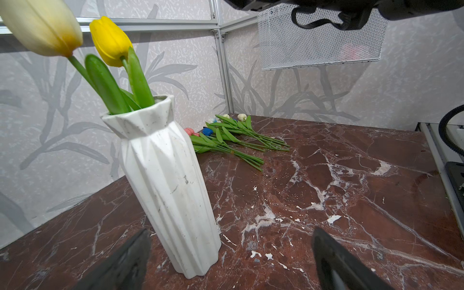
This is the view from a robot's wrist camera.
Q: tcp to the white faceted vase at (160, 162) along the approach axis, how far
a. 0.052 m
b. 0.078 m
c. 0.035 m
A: b
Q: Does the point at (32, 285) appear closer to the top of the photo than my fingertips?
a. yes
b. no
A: b
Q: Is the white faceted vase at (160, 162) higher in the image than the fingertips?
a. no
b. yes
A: b
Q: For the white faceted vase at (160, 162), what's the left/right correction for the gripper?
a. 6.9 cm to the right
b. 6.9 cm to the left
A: b
